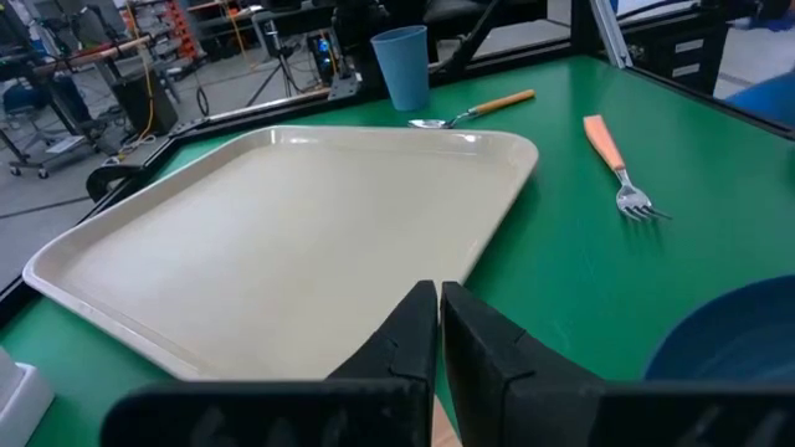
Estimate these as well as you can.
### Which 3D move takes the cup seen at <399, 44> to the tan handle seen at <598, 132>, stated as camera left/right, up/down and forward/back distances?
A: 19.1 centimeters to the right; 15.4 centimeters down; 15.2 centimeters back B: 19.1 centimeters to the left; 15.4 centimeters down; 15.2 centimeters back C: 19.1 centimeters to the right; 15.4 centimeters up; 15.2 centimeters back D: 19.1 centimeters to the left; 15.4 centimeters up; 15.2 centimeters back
A

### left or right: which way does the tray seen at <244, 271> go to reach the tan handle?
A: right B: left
A

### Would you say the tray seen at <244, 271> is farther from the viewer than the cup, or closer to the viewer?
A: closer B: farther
A

